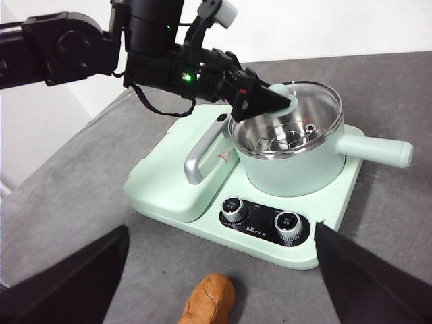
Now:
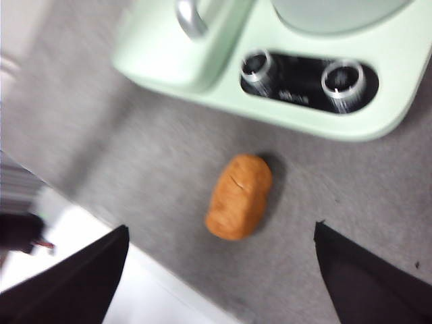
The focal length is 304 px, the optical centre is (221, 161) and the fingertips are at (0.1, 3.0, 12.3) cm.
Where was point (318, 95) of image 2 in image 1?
[272, 232]
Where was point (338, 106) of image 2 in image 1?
[285, 240]
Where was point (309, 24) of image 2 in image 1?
[269, 186]
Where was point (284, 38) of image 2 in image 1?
[252, 192]
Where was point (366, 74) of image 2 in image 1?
[302, 221]
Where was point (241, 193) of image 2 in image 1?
[210, 302]
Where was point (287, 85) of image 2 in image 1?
[251, 222]
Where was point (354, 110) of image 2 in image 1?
[295, 244]
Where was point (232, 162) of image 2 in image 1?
[205, 278]
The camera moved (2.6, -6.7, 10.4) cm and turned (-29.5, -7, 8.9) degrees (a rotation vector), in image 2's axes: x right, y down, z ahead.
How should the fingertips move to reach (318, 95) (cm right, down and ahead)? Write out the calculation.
In image 1: (272, 232)
Lens distortion: small
Without the rotation = (272, 232) rotated by (29.5, 7, -8.9) degrees = (312, 59)
Disparity in y = 59 - 95 = -36 px
Pixels from centre = 59 - 161 = -102 px
Depth = (focal length * move down - pixels from centre * move ahead) / disparity = (304 * (-6.7) - (-102) * 10.4) / (-36) = (-2036.8 - (-1060.8)) / (-36) = -976 / (-36) = 27.1 cm
Right of the camera = (x - centre x) * depth / focal length = (318 - 221) * 27.1 / 304 = 8.6 cm
Down from the camera = (y - centre y) * depth / focal length = (95 - 161) * 27.1 / 304 = -5.9 cm
From the fingertips = (right, down, depth) - fingertips = (8.6, -5.9, 27.1) - (0.1, 3.0, 12.3) = (8.5, -8.9, 14.8) cm
Between the fingers? no
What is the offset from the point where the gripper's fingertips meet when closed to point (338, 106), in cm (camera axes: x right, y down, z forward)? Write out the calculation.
In image 1: (285, 240)
Lens distortion: small
Without the rotation = (285, 240) rotated by (29.5, 7, -8.9) degrees = (326, 66)
Disparity in y = 66 - 106 = -40 px
Pixels from centre = 66 - 161 = -95 px
Depth = (focal length * move down - pixels from centre * move ahead) / disparity = (304 * (-6.7) - (-95) * 10.4) / (-40) = (-2036.8 - (-988)) / (-40) = -1048.8 / (-40) = 26.2 cm
Right of the camera ~ 10.0 cm
Down from the camera ~ -4.6 cm
From the fingertips = (right, down, depth) - fingertips = (10.0, -4.6, 26.2) - (0.1, 3.0, 12.3) = (9.9, -7.6, 13.9) cm
Between the fingers? no
